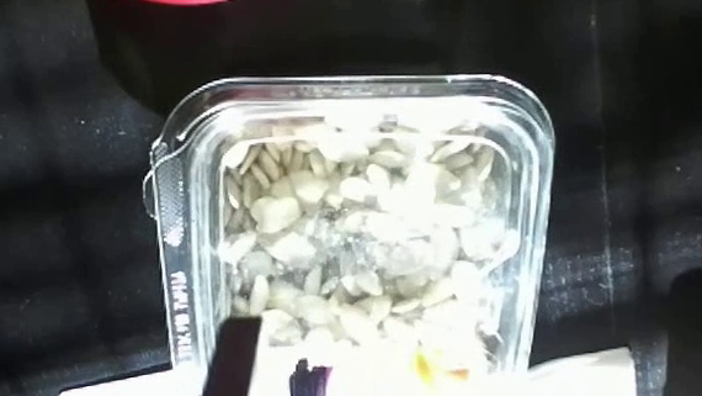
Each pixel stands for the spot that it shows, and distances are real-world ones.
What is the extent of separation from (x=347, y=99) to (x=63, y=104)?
0.12 m

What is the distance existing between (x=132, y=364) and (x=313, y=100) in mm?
182

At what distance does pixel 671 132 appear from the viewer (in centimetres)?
40.1

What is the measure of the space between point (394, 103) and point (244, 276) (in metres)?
0.10

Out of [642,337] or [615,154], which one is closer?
[615,154]

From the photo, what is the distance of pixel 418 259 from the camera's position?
0.35 meters

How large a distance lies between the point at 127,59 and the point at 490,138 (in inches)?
5.88

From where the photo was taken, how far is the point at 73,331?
0.42 meters

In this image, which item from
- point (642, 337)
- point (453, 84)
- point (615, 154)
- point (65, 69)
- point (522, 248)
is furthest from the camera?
point (642, 337)

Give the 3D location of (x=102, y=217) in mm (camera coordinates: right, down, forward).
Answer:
(-108, 9, 394)

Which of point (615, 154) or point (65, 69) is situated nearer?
point (65, 69)

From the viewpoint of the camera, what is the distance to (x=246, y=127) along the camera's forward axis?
0.32 metres

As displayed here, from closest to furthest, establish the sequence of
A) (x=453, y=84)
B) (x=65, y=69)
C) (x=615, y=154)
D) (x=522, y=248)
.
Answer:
(x=453, y=84)
(x=522, y=248)
(x=65, y=69)
(x=615, y=154)

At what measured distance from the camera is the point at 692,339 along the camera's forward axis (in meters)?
0.46

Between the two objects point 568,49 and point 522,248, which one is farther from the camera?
point 568,49

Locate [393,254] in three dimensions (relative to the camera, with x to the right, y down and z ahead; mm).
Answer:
(17, 22, 355)

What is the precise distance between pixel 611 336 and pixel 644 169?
92 mm

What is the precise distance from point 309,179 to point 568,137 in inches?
4.75

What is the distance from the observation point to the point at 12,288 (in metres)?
0.41

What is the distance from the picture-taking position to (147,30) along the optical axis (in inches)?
14.11

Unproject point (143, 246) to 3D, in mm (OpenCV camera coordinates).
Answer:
(-93, 22, 402)

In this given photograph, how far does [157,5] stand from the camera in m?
0.35

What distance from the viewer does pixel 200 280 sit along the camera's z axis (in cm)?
34.3
